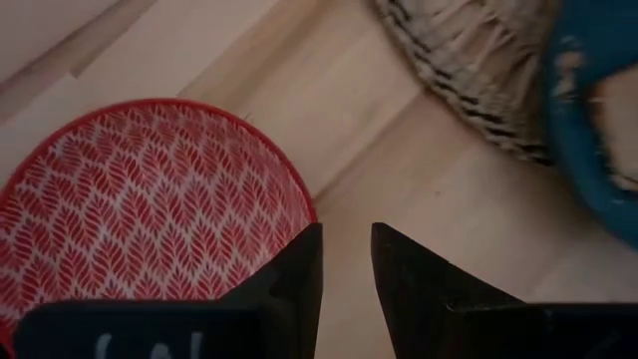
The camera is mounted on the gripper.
> what is distance of pixel (x=125, y=83) to the camera
(A) 81 mm (B) 165 mm
B
> hey which is further back, pixel (x=389, y=252) or pixel (x=398, y=85)
(A) pixel (x=398, y=85) (B) pixel (x=389, y=252)
A
> What is the distance between the camera and pixel (x=101, y=104)?
(A) 343 mm (B) 719 mm (C) 164 mm
C
> Need depth of pixel (x=292, y=127) from the camera.
(A) 113 mm (B) 178 mm
B
> How far apart, point to point, are pixel (x=398, y=85) and pixel (x=292, y=127)?
(A) 110 mm (B) 66 mm
B
